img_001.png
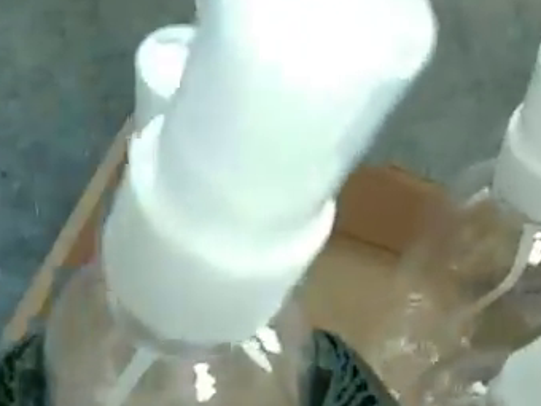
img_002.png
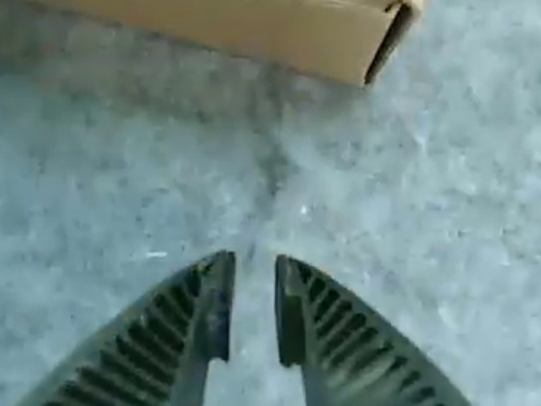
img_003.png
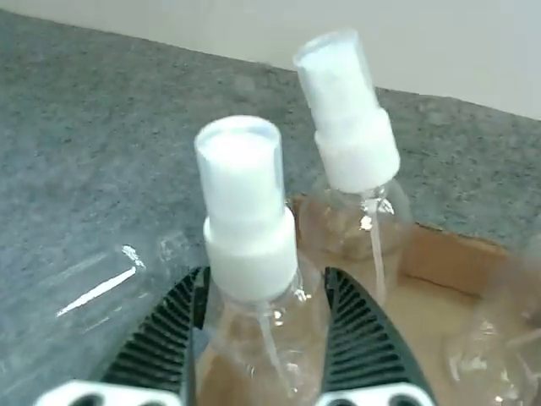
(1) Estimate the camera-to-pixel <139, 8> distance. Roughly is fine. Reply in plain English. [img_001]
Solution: From the lens, pixel <139, 8> is about 34 cm away.
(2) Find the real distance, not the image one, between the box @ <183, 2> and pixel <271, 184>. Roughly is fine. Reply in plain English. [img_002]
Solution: Straight-line distance, the box @ <183, 2> to pixel <271, 184>: 5 cm.
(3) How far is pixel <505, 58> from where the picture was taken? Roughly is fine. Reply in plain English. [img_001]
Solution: Pixel <505, 58> appears at a camera distance of 34 cm.
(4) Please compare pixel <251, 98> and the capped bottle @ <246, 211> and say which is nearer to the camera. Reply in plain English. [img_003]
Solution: The nearer to the camera, of pixel <251, 98> and the capped bottle @ <246, 211>, is the capped bottle @ <246, 211>.
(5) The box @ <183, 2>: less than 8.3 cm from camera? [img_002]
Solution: no
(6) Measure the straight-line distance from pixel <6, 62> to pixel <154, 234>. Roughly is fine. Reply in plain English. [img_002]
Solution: Between pixel <6, 62> and pixel <154, 234>, the distance is 6 cm.
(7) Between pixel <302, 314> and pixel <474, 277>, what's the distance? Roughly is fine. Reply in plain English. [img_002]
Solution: The distance separating pixel <302, 314> and pixel <474, 277> is roughly 8 cm.
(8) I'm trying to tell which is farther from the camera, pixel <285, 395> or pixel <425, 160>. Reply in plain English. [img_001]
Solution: Comparing pixel <425, 160> and pixel <285, 395>, the more distant object is pixel <425, 160>.
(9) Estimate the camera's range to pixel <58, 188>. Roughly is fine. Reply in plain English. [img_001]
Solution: The z-distance from the camera to pixel <58, 188> is 28 cm.
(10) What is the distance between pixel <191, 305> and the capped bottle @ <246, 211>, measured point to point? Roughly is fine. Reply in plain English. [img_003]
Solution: The straight-line distance between pixel <191, 305> and the capped bottle @ <246, 211> is 4 cm.
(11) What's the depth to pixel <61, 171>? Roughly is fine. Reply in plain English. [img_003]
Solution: Pixel <61, 171> sits 29 cm from the camera.
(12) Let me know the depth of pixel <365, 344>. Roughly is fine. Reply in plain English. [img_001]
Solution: Pixel <365, 344> sits 25 cm from the camera.
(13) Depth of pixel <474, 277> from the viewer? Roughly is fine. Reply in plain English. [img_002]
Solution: Along the camera's viewing axis, pixel <474, 277> is 17 cm out.
